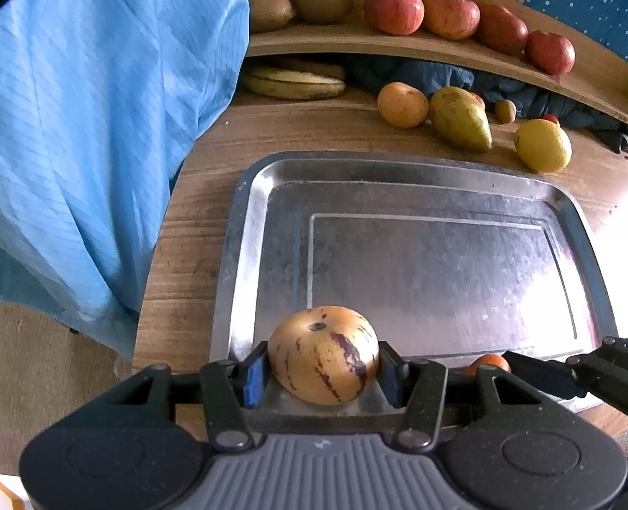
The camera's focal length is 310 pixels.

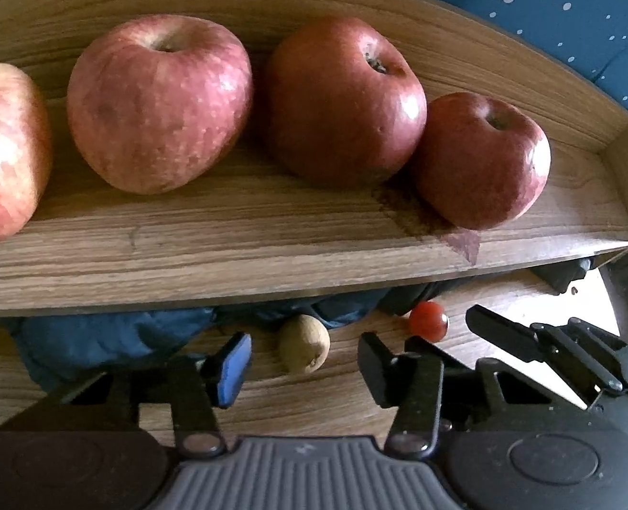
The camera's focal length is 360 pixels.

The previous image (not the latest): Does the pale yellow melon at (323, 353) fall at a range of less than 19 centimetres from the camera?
Yes

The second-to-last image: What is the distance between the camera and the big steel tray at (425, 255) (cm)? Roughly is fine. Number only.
20

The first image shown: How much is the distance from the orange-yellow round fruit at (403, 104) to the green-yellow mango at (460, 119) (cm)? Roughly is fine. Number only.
5

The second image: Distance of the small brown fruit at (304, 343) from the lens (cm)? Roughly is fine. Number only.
17

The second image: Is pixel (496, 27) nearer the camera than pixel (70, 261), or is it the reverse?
pixel (70, 261)

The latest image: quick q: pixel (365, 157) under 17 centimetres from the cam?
Yes

